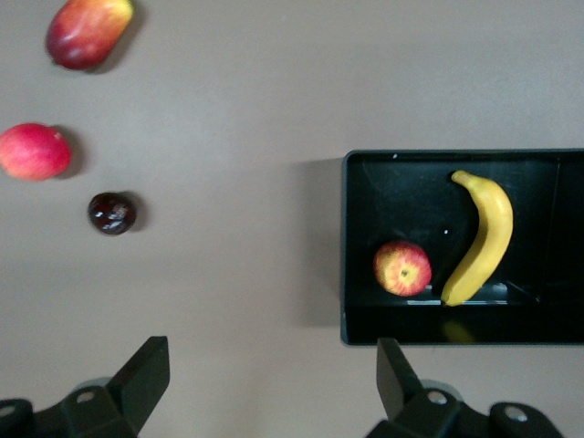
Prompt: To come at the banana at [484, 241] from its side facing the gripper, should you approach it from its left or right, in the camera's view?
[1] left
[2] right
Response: [1]

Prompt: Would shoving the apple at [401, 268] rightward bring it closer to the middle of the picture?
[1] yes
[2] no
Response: [2]

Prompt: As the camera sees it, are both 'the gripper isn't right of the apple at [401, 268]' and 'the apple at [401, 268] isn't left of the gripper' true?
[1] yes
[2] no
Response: [1]

